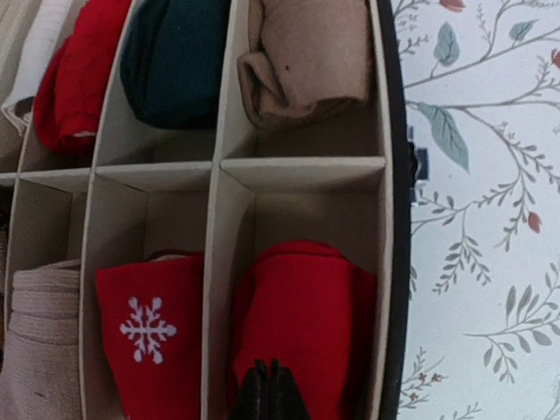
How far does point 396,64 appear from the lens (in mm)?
111

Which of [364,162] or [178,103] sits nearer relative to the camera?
[364,162]

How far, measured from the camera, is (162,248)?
16.4 cm

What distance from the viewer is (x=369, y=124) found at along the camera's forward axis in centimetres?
15.5

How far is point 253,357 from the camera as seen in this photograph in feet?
0.34

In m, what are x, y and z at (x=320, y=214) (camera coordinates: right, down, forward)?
(0.018, 0.002, 0.153)

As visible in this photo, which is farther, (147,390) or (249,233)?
(249,233)

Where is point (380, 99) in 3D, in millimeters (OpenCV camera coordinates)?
(35, -38, 110)

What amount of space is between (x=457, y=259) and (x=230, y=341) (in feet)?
0.34

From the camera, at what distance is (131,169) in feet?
0.42

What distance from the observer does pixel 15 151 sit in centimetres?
18.1

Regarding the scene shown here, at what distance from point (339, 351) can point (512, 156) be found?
0.13 m

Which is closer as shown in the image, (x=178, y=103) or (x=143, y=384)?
(x=143, y=384)

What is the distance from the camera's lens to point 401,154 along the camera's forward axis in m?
0.10

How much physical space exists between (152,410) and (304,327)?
68 mm

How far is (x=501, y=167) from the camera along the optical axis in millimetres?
142

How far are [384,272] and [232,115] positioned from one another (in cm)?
7.9

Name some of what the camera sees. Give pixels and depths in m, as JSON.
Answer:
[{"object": "dark green roll", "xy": [176, 51], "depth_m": 0.133}, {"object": "white snowflake", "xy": [147, 330], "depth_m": 0.113}, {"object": "divided sock box", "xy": [219, 171], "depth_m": 0.119}, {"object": "beige roll", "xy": [41, 351], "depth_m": 0.111}]
